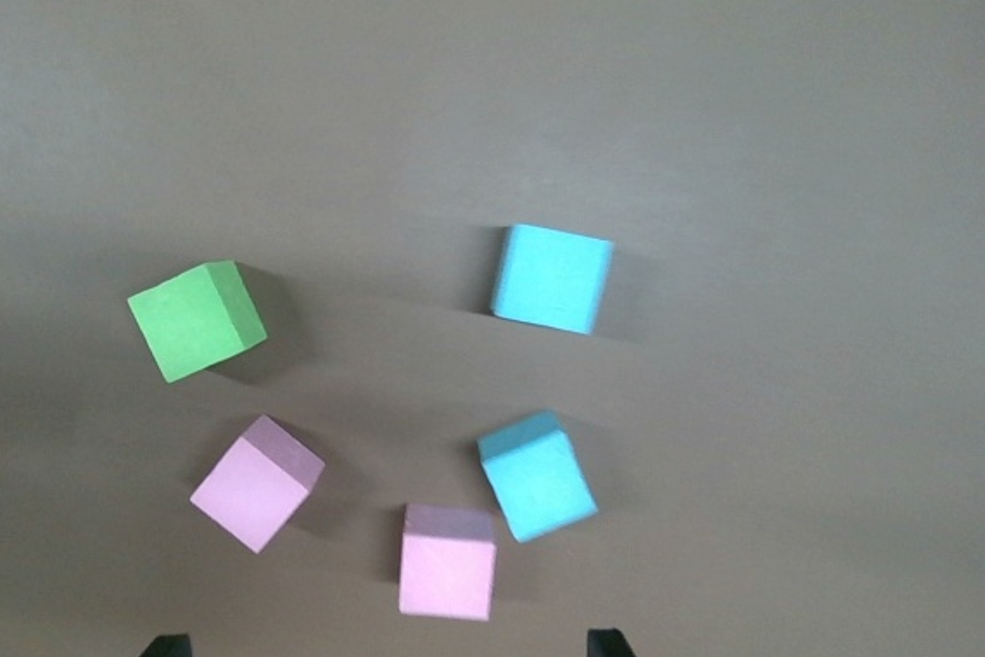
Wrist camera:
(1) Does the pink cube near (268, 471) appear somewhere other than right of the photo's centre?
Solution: Yes.
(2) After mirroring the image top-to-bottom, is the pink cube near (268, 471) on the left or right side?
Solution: Left.
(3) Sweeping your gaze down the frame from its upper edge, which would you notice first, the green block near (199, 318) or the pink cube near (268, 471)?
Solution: The green block.
